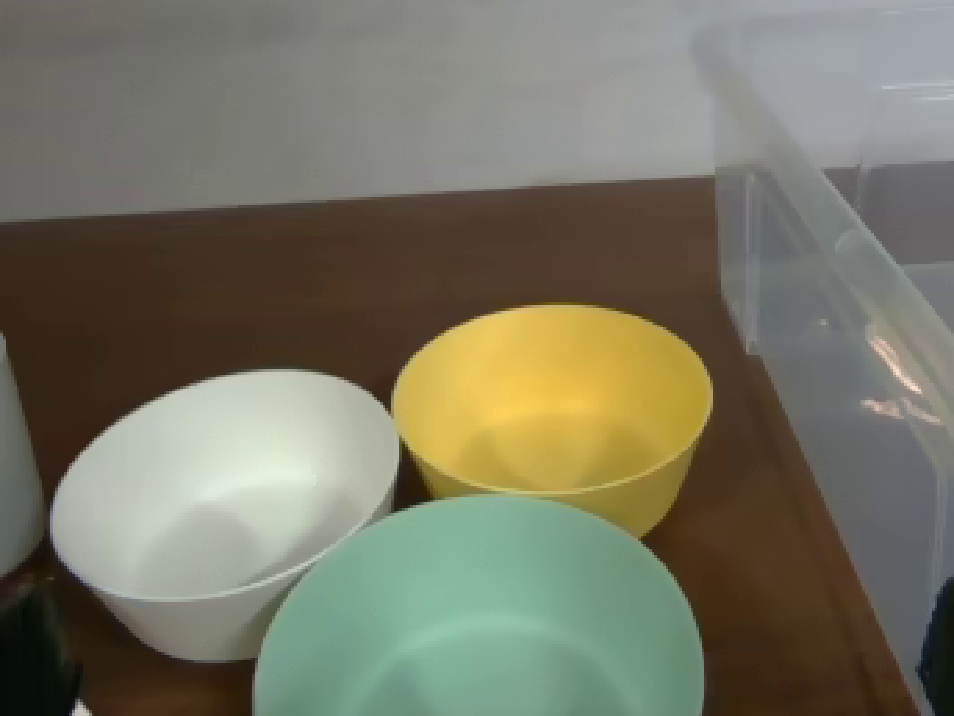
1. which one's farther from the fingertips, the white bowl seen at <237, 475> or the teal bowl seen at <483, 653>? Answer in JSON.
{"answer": "white bowl"}
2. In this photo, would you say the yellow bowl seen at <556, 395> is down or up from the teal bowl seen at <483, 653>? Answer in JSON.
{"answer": "up"}
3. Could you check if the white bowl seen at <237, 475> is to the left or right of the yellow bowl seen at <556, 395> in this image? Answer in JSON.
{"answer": "left"}
